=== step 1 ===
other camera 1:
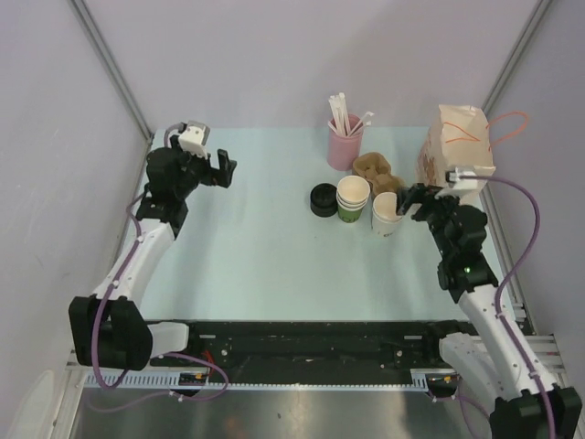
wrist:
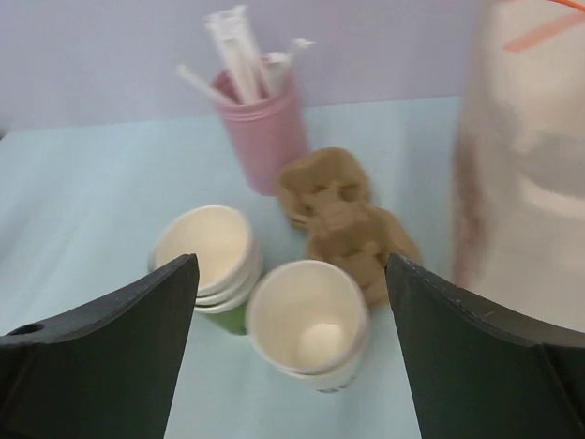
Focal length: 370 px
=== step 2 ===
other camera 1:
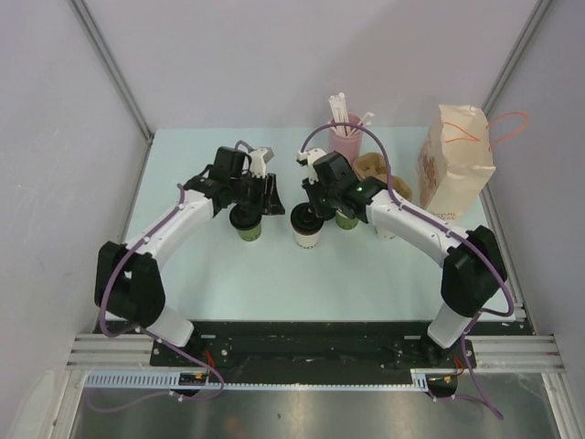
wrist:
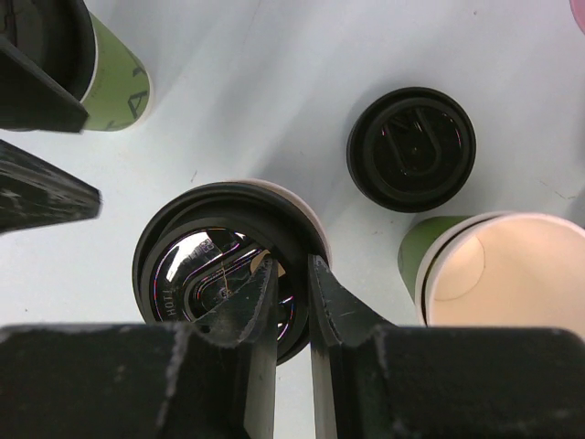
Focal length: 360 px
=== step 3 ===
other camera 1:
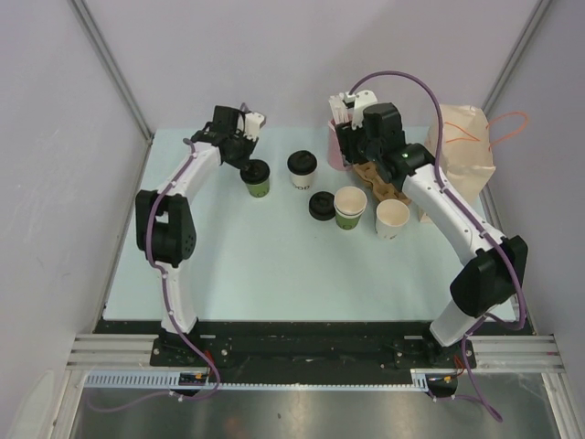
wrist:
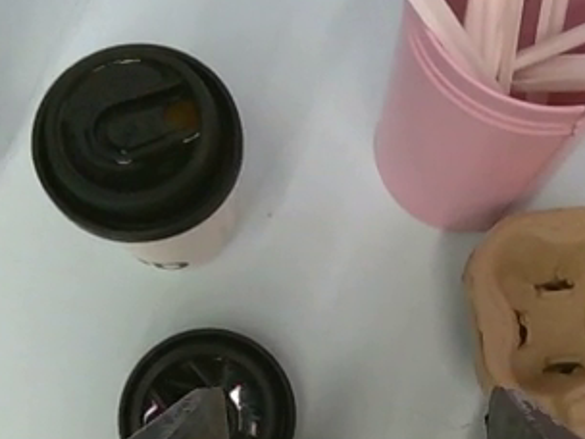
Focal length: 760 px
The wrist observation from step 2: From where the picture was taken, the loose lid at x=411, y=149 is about 24.8 centimeters away.
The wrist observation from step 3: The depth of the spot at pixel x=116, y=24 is 48.5 centimeters.
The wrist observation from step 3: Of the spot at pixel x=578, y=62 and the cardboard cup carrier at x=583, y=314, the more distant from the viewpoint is the cardboard cup carrier at x=583, y=314.
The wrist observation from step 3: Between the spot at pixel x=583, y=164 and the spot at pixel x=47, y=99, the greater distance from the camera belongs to the spot at pixel x=583, y=164.
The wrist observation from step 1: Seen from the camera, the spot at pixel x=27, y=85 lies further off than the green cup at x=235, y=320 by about 34.1 centimeters.
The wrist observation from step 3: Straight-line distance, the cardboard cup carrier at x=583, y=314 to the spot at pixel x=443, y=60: 17.6 centimeters.
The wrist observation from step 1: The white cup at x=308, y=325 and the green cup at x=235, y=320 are 7.0 centimeters apart.
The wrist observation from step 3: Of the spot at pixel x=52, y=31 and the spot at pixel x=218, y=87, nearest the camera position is the spot at pixel x=218, y=87.
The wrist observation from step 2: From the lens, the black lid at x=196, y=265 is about 14.7 centimeters away.
